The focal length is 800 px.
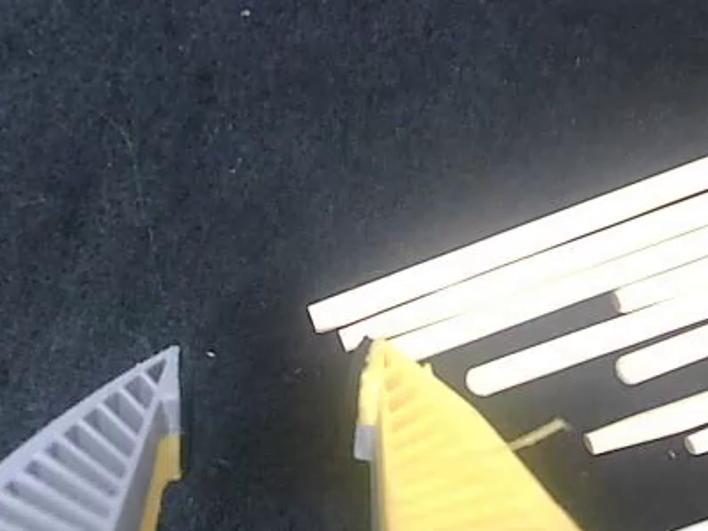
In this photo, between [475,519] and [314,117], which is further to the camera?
[314,117]

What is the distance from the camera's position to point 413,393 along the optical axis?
119mm

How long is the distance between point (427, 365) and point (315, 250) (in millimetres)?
30

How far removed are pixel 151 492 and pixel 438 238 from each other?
71 millimetres

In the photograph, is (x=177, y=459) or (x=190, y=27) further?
(x=190, y=27)

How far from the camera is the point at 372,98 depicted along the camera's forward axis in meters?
0.15

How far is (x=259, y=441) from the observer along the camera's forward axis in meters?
0.15

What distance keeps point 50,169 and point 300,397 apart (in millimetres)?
62

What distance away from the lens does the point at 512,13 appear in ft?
0.50

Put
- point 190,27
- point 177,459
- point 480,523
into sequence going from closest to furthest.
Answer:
point 480,523 → point 177,459 → point 190,27

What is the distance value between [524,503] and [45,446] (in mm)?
61

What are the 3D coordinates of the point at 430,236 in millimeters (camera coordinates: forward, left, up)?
(152, -14, 5)

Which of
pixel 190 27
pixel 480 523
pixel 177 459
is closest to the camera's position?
pixel 480 523

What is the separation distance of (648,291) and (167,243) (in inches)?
3.58

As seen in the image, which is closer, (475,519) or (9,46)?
(475,519)

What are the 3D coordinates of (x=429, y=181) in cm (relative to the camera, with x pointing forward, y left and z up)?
(15.1, -1.4, 1.6)

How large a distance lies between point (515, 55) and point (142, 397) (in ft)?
0.30

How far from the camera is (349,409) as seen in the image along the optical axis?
151 mm

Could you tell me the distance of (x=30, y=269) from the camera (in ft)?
0.46

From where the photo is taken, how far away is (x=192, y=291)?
14.5cm

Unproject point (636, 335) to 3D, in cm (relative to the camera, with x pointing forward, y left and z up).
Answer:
(15.9, -5.3, -1.3)

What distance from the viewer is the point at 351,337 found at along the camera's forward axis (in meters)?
0.15

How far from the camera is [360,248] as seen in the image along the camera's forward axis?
15.0cm
